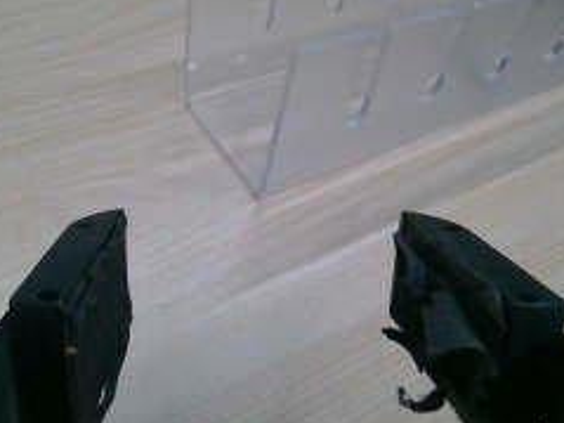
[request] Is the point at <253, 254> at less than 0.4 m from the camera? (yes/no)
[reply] yes
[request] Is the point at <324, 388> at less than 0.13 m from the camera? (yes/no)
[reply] no
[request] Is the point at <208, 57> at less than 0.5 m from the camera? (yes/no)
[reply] yes
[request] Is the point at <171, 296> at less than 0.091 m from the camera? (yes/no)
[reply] no
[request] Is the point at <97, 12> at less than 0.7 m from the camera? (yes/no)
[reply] yes
